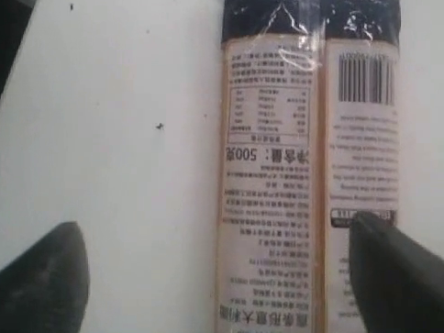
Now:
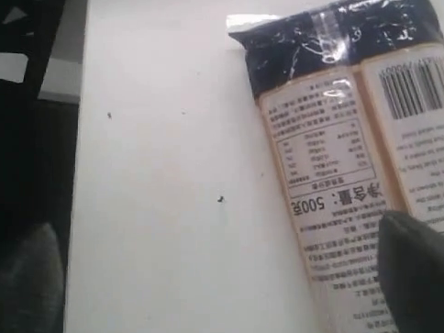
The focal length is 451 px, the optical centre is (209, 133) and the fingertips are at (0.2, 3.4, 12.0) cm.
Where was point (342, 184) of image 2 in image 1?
[278, 143]
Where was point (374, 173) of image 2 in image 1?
[308, 141]
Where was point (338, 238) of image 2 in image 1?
[259, 190]
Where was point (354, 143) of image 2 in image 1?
[299, 110]
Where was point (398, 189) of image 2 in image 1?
[323, 162]
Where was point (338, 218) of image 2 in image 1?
[264, 172]
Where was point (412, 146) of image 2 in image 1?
[346, 128]
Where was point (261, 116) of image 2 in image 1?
[224, 59]
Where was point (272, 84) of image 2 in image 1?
[243, 33]
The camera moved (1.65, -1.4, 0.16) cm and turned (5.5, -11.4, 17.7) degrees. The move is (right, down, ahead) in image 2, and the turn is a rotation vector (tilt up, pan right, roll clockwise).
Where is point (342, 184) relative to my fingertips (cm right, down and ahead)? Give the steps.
Match in image 1: (278, 143)
Lens distortion: small
Corrected for the turn = (278, 143) rotated by (-5.5, 11.4, -17.7) degrees = (380, 151)
Shift in x = 380 − 342 = 38 px
Pixels from centre = 380 − 209 = 171 px
Depth = (focal length × move right − pixels from centre × move ahead) / shift = (451 × 1.65 − 171 × 0.16) / 38 = (744.15 − 27.36) / 38 = 716.79 / 38 = 18.9 cm
Right of the camera = (x − centre x) × depth / focal length = (342 − 209) × 18.9 / 451 = 5.6 cm
Down from the camera = (y − centre y) × depth / focal length = (184 − 133) × 18.9 / 451 = 2.1 cm
From the fingertips = (right, down, depth) − fingertips = (5.6, 2.1, 18.9) − (0.2, 3.4, 12.0) = (5.4, -1.3, 6.9) cm
Between the fingers? no
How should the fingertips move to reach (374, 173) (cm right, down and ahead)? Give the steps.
Match in image 1: (308, 141)
Lens distortion: small
Corrected for the turn = (308, 141) rotated by (-5.5, 11.4, -17.7) degrees = (411, 139)
Shift in x = 411 − 374 = 37 px
Pixels from centre = 411 − 209 = 202 px
Depth = (focal length × move right − pixels from centre × move ahead) / shift = (451 × 1.65 − 202 × 0.16) / 37 = (744.15 − 32.32) / 37 = 711.83 / 37 = 19.2 cm
Right of the camera = (x − centre x) × depth / focal length = (374 − 209) × 19.2 / 451 = 7.0 cm
Down from the camera = (y − centre y) × depth / focal length = (173 − 133) × 19.2 / 451 = 1.7 cm
From the fingertips = (right, down, depth) − fingertips = (7.0, 1.7, 19.2) − (0.2, 3.4, 12.0) = (6.8, -1.7, 7.2) cm
Between the fingers? no
